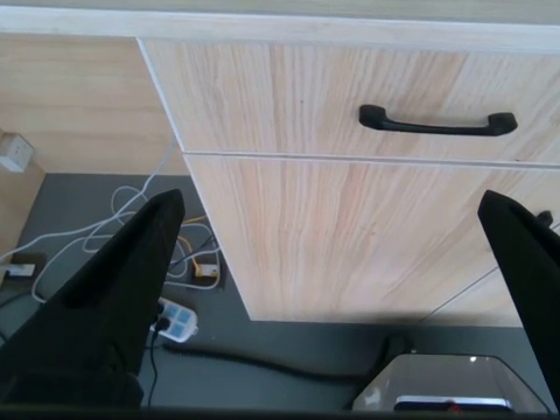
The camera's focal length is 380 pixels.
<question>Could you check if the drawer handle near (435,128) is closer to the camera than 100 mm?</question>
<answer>no</answer>
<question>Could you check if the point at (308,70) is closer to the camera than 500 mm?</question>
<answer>yes</answer>
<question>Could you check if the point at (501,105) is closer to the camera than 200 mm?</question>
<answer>no</answer>
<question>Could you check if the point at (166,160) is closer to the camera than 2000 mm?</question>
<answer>yes</answer>
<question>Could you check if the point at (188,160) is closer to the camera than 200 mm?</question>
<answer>no</answer>
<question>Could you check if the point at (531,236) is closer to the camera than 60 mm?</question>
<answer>no</answer>
